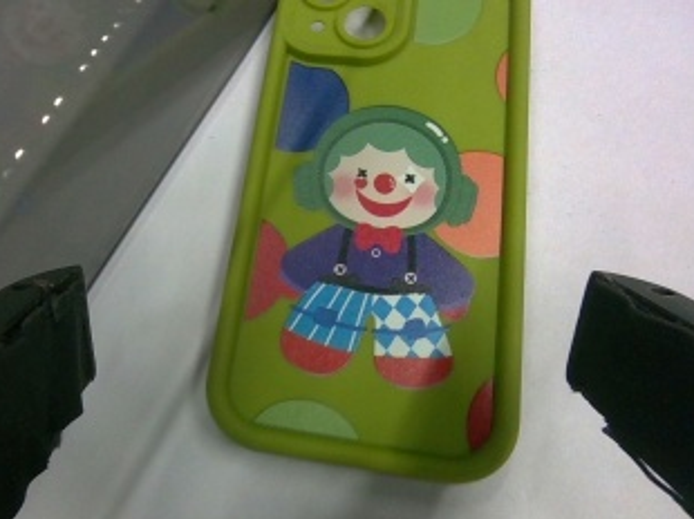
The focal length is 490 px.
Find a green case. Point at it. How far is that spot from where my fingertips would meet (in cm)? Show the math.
Where the fingertips would meet: pixel (325, 301), depth: about 11.4 cm
Green case: pixel (366, 374), depth: about 12.0 cm
Ahead = object depth - fingertip depth = 12.0 - 11.4 = 0.6 cm
Right of the fingertips: about 1.1 cm
Down from the fingertips: about 1.9 cm
Distance = sqrt(ahead^2 + right^2 + down^2) = sqrt(0.6^2 + 1.1^2 + 1.9^2) = 2.3 cm
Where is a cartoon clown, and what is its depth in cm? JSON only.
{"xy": [374, 274], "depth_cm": 12.7}
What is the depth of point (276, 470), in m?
0.126
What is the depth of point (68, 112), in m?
0.160
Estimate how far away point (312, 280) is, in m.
0.128
